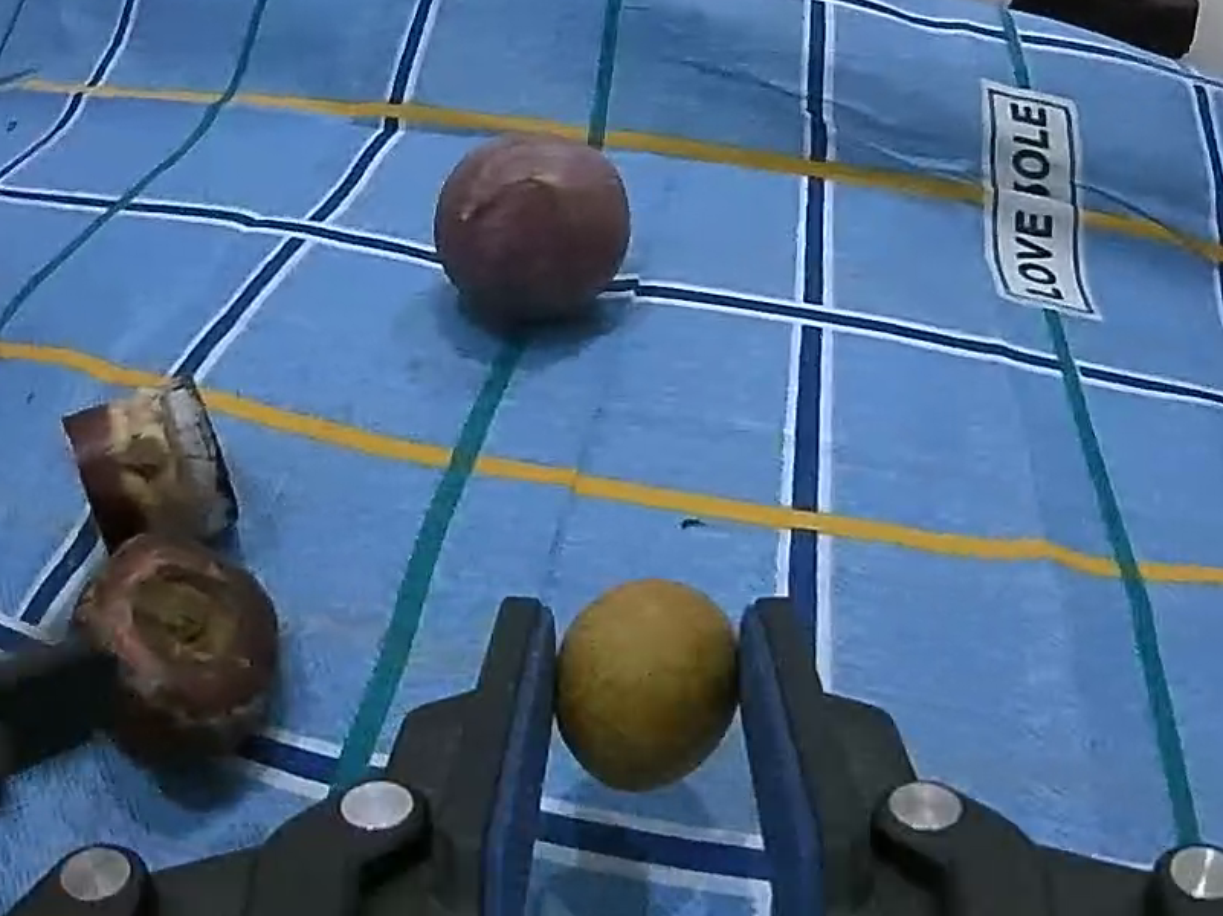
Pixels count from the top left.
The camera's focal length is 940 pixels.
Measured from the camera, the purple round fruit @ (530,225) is 0.223 meters away.
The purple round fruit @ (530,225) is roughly 0.049 meters across.
